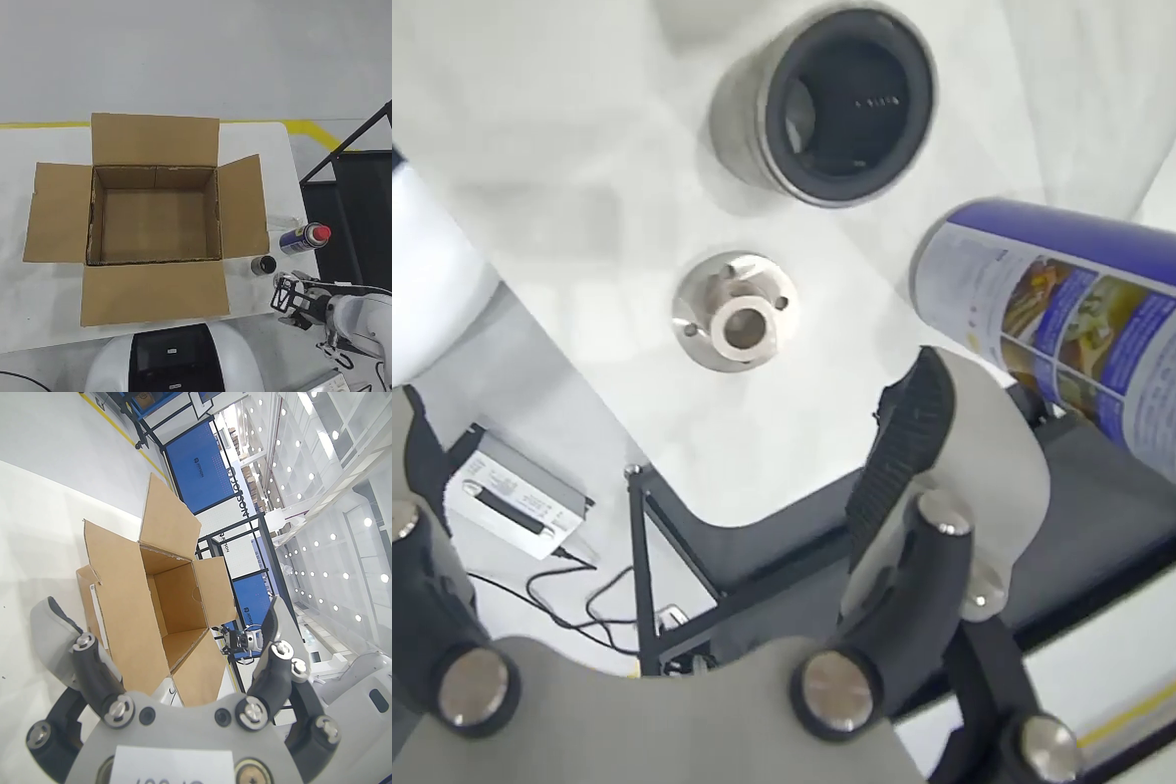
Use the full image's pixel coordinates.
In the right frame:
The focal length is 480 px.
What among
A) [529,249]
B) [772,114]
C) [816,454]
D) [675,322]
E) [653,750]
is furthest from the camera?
[816,454]

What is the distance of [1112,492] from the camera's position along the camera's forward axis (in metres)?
0.73

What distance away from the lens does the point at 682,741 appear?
52 millimetres

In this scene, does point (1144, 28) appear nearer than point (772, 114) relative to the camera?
No

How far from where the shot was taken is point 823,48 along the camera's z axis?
12.6 cm

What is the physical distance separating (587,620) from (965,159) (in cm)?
118.8

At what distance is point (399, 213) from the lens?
0.36m

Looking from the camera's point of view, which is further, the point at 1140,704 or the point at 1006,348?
the point at 1140,704

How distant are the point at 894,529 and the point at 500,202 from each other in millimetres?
185

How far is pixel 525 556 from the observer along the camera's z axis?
0.93 metres

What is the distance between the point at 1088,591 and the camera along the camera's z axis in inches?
32.25

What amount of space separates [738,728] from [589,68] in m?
0.20

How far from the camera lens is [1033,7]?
19.8 cm

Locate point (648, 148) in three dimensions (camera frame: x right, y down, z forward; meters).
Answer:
(-0.054, -0.097, 0.179)

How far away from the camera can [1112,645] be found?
1844 millimetres

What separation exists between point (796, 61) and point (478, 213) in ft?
0.45

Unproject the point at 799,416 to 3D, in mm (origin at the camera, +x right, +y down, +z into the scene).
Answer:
(5, 14, 259)
